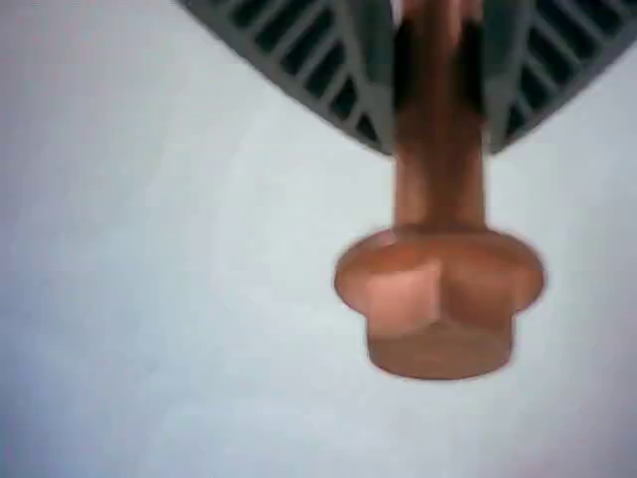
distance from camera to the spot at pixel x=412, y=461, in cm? Approximately 25.0 cm.
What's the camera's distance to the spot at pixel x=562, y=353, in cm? Approximately 25.0 cm.
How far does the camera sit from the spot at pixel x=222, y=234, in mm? Approximately 229 mm.
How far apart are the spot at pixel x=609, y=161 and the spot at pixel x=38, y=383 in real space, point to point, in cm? Approximately 32.0 cm.
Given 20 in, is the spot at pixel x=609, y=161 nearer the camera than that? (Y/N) Y.
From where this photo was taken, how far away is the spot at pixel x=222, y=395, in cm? Approximately 23.8 cm.
